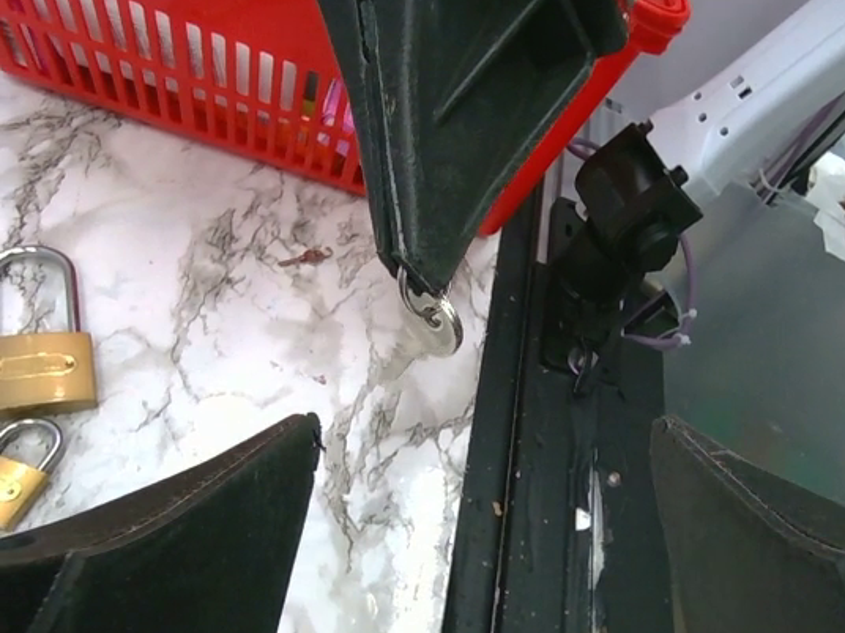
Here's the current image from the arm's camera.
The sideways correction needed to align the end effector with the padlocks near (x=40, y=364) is two hundred forty-eight millimetres to the left.
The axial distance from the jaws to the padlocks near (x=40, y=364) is one hundred twenty-eight millimetres.
